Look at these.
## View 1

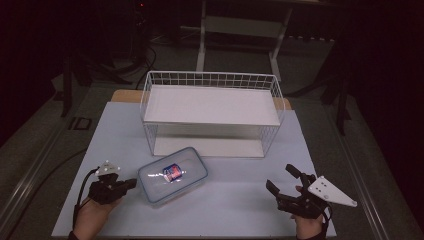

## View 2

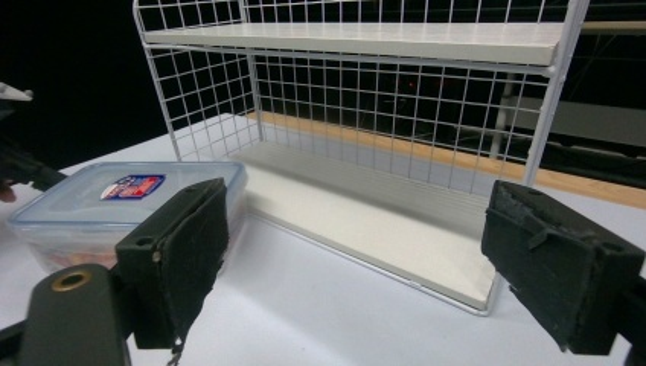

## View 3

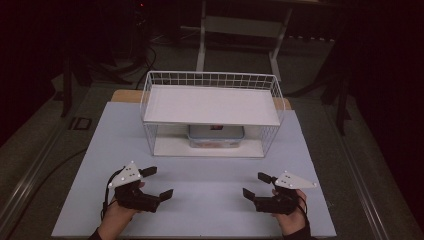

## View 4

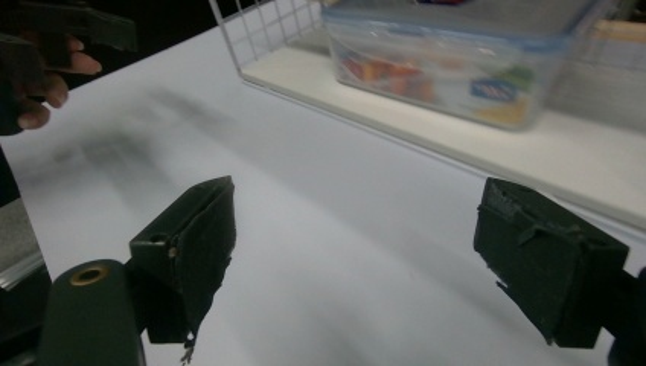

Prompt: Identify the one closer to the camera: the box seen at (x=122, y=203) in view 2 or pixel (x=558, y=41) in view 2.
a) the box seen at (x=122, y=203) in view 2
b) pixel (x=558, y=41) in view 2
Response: b

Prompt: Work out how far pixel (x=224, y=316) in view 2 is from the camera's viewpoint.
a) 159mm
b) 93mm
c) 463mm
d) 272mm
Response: d

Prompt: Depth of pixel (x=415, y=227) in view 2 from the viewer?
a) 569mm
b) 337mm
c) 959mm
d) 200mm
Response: b

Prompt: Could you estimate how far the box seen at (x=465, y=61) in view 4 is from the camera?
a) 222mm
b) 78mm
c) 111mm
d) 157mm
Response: a

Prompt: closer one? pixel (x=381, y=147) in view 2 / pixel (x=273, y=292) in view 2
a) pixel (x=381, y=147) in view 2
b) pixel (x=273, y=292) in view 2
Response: b

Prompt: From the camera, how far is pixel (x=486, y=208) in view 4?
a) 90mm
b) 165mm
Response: a

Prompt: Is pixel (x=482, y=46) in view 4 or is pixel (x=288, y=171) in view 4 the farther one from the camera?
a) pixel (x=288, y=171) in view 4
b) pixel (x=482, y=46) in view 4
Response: a

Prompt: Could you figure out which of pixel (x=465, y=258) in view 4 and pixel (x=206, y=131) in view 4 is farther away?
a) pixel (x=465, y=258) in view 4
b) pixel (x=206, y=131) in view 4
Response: b

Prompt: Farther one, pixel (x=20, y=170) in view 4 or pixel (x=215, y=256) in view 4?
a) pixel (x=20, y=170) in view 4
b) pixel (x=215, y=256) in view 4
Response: a

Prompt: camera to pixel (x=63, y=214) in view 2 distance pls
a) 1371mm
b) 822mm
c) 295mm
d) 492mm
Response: c

